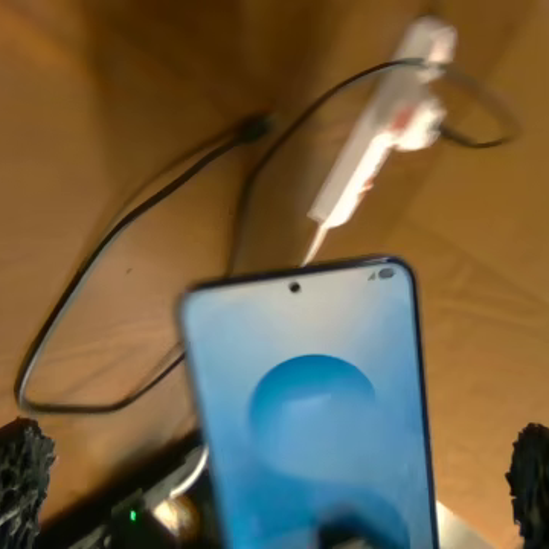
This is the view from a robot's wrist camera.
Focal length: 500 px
**Question:** How far does the phone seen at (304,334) lie from the point of view of this shot, in centimeters? No need to be exact. Answer in JSON.
**Answer:** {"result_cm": 15}

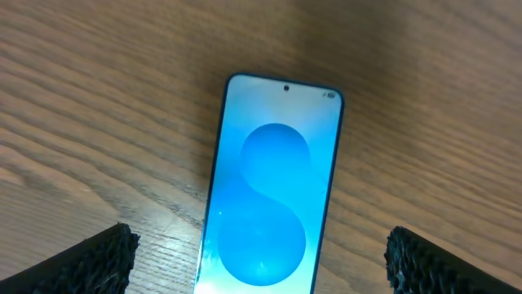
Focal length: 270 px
**Question:** How far does the phone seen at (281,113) lie from the point of view of this shot, in centimeters? No need to be exact. Answer in JSON.
**Answer:** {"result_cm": 15}

